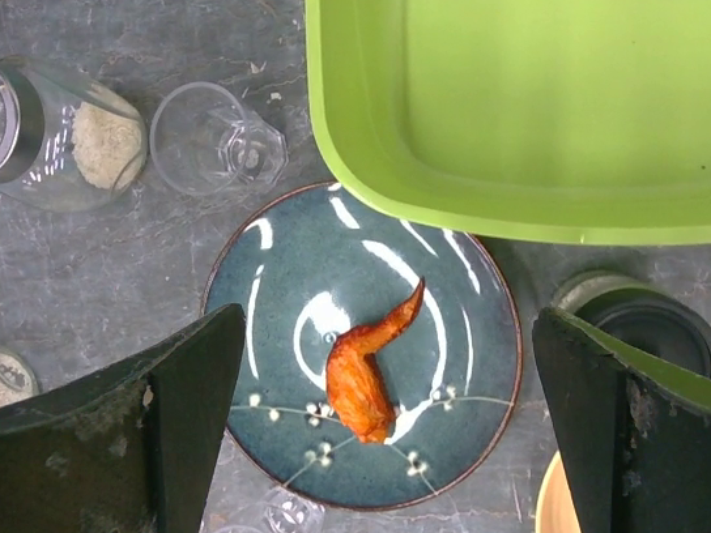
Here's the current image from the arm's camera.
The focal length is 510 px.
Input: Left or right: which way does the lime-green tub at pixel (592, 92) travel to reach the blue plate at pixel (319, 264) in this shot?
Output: left
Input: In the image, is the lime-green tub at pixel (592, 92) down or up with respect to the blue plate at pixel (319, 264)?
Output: up
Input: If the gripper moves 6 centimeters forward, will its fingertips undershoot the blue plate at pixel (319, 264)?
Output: yep
